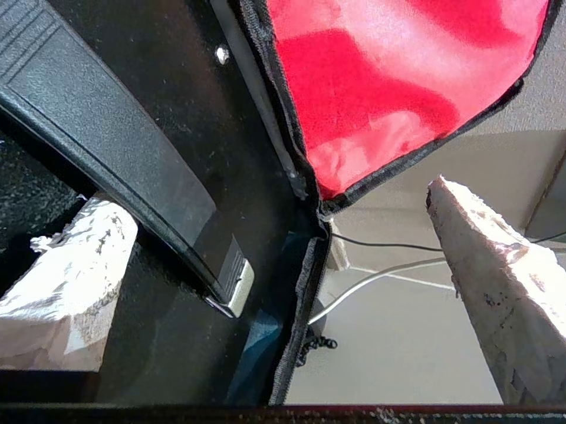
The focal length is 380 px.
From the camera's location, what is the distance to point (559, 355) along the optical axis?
6.9cm

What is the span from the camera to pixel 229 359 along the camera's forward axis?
0.186 m

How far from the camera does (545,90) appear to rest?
30.8cm

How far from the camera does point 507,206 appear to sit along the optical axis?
0.441 metres

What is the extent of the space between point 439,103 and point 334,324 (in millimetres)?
529

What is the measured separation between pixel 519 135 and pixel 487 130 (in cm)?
2.5

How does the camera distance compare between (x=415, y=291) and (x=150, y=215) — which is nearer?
(x=150, y=215)

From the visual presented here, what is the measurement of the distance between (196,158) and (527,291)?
0.109m

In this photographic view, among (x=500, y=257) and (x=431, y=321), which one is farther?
(x=431, y=321)

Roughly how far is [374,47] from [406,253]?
1.564 ft

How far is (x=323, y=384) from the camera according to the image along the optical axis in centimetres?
65.3

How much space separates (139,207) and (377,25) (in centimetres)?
16.4

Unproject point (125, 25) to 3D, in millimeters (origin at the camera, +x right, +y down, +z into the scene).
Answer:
(-45, -53, 106)

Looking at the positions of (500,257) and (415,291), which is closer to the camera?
(500,257)

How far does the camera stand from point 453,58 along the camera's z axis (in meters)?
0.231

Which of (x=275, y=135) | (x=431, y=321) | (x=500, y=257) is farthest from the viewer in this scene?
(x=431, y=321)

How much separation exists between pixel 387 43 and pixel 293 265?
0.441 feet

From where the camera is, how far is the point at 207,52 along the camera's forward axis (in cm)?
14.1

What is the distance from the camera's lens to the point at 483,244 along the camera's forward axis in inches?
3.55

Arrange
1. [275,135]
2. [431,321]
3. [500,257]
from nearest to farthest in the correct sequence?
1. [500,257]
2. [275,135]
3. [431,321]

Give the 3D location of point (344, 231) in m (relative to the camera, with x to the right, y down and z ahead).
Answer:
(0.101, 0.034, 0.642)

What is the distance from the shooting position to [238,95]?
0.163 m

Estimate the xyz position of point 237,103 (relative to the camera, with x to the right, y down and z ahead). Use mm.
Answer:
(-20, -46, 164)
